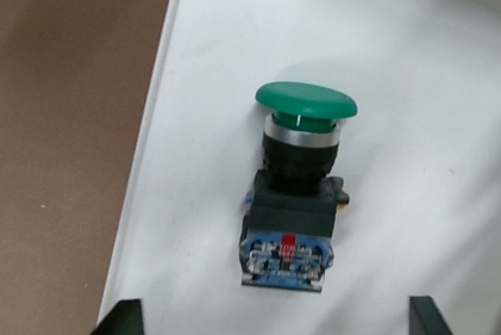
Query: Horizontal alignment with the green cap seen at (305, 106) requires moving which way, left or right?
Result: Right!
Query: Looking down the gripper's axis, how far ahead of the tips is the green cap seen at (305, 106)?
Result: 24 millimetres from the fingertips.
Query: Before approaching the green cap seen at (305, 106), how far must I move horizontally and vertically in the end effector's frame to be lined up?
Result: Shift 11 millimetres to the right and 69 millimetres up.
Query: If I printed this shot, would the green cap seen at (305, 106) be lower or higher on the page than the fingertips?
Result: In the shot, the green cap seen at (305, 106) appears higher than the fingertips.
